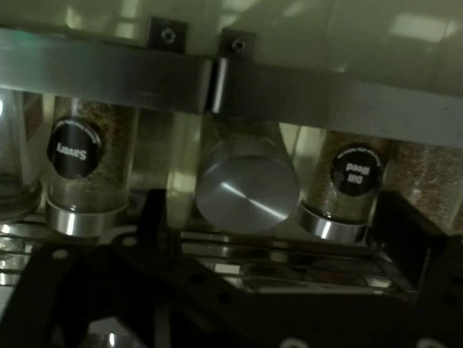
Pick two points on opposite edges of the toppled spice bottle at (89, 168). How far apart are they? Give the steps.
Physical size ≈ 3.9 cm
Edge pixels: (51, 164), (129, 173)
Size in pixels = √((129 - 51)² + (173 - 164)²) = 79 px
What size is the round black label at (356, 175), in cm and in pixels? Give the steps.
Physical size ≈ 3.1 cm
Edge pixels: (356, 144), (356, 195)
Size in pixels = 195 - 144 = 51 px
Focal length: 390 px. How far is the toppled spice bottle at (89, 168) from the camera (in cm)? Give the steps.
Distance from the camera = focal length · physical size / size in pixels = 390 · 3.9 / 79 = 19.3 cm
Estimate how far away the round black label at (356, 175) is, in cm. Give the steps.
Distance from the camera = focal length · physical size / size in pixels = 390 · 3.1 / 51 = 23.7 cm
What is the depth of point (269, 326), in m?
0.074
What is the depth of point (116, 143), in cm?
19.1
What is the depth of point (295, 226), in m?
0.289
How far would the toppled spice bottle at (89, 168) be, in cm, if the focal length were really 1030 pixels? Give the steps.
Distance from the camera = focal length · physical size / size in pixels = 1030 · 3.9 / 79 = 50.8 cm
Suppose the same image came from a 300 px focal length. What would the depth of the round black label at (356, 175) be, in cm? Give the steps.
Distance from the camera = focal length · physical size / size in pixels = 300 · 3.1 / 51 = 18.2 cm
